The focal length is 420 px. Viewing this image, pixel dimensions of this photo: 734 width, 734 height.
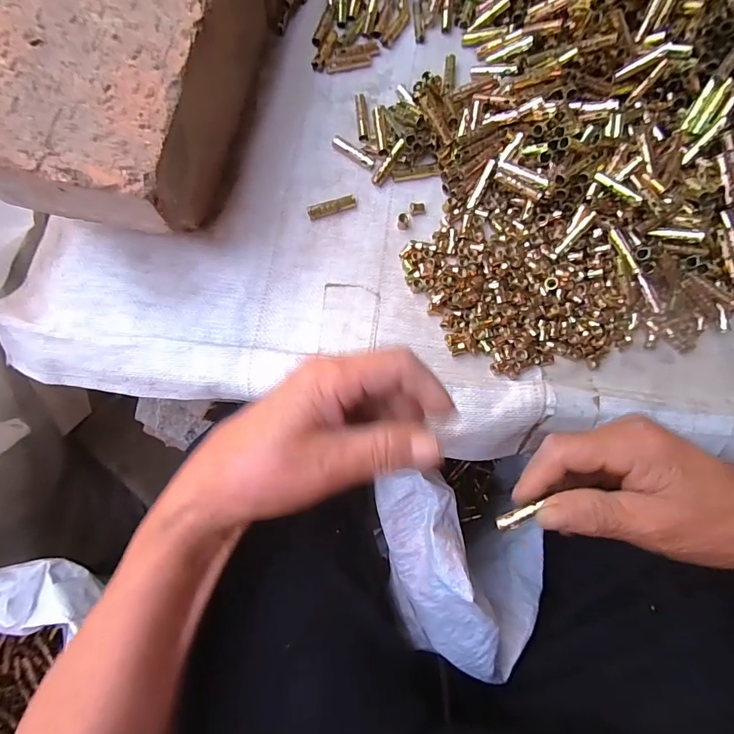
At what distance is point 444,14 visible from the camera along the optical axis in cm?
37.6

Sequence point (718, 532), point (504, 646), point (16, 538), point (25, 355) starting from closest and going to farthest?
1. point (718, 532)
2. point (25, 355)
3. point (504, 646)
4. point (16, 538)

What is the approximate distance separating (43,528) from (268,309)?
450 mm

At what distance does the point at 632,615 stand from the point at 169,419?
464 mm

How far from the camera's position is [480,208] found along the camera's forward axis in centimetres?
33.7

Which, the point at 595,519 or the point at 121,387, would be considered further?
the point at 121,387

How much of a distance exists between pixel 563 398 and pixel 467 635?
0.219 meters

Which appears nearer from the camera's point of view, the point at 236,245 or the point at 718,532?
the point at 718,532

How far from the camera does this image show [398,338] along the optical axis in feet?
1.051

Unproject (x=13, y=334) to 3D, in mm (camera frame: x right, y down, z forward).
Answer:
(-258, -24, 306)

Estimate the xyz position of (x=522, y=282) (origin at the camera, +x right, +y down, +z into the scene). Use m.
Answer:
(0.120, -0.066, 0.323)

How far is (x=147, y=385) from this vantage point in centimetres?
31.1

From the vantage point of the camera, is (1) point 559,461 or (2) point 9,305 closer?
(1) point 559,461

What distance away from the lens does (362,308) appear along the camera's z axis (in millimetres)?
324

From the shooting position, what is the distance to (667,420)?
316 millimetres

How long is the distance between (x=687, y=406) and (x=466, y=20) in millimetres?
380

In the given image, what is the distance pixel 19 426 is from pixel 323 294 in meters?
0.321

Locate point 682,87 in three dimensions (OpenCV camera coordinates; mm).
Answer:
(261, -231, 346)

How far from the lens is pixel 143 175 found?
22.5 cm

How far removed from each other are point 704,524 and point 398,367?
0.164 metres

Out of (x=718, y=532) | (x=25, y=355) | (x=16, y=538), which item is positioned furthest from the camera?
(x=16, y=538)

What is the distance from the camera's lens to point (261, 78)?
0.361 meters

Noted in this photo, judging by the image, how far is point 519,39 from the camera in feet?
1.182
